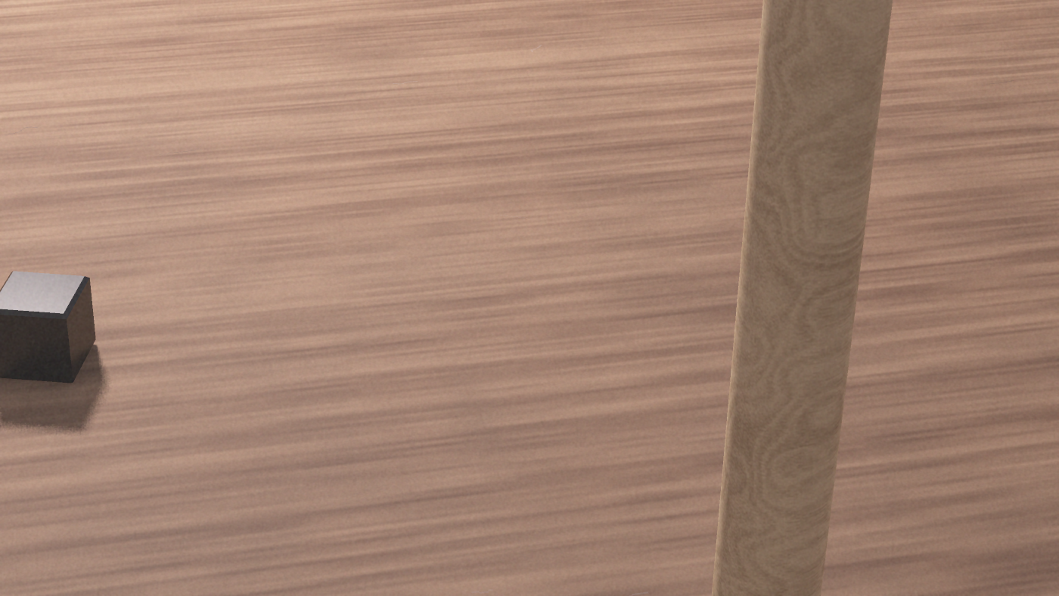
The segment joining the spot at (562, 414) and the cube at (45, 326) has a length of 0.173 m.
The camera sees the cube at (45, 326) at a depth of 0.687 m.
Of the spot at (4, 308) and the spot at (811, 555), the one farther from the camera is the spot at (4, 308).
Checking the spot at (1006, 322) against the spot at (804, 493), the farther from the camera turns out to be the spot at (1006, 322).
